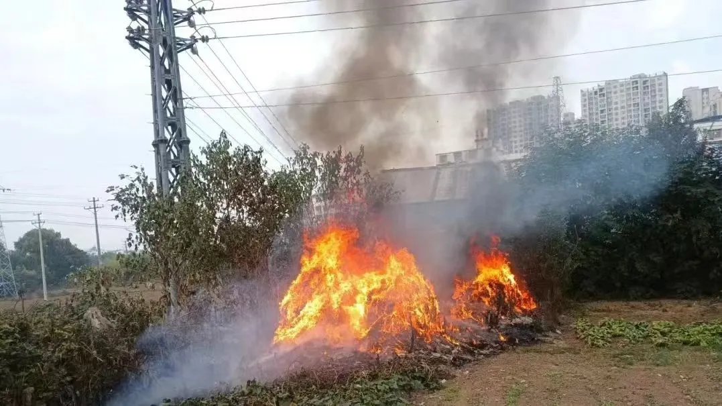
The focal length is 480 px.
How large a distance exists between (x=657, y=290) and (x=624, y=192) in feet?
13.0

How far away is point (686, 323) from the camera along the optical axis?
13.0m

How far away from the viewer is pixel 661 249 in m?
17.4

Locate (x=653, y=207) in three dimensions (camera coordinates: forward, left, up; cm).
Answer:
(1745, -1057, -17)

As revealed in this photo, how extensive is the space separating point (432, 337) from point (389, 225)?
605 centimetres

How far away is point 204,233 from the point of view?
10.1m

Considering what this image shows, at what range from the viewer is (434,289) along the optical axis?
16.0m

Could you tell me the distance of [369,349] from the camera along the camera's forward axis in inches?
403

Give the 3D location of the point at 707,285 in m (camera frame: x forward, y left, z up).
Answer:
(17.03, -12.23, -2.91)

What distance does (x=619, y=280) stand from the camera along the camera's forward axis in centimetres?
1825

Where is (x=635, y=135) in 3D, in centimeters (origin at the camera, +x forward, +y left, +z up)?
(1752, -995, 246)

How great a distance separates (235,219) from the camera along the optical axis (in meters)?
10.5

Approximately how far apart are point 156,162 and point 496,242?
989 centimetres

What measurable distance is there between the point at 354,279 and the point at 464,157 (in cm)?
632

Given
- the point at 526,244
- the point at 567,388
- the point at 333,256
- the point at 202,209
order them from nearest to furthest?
the point at 567,388 → the point at 202,209 → the point at 333,256 → the point at 526,244

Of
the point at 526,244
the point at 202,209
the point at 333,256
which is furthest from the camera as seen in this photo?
the point at 526,244

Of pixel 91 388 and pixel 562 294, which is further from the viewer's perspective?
pixel 562 294

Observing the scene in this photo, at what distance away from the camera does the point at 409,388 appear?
330 inches

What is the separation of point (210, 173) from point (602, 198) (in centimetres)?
1417

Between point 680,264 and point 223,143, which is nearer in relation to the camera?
point 223,143

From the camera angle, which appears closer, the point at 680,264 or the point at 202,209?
the point at 202,209

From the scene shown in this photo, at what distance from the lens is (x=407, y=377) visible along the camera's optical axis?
8688 millimetres

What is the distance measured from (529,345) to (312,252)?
228 inches
